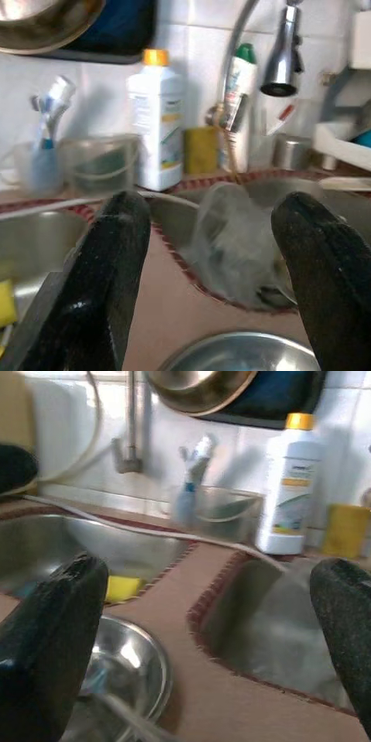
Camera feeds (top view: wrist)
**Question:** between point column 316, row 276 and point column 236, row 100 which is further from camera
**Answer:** point column 236, row 100

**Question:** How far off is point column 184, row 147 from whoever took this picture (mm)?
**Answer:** 613 millimeters

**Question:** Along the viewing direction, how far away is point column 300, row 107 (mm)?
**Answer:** 667 millimeters

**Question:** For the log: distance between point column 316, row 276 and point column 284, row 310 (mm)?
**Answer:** 231 millimeters

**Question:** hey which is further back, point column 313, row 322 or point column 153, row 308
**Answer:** point column 153, row 308

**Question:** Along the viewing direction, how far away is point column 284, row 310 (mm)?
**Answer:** 279 millimeters

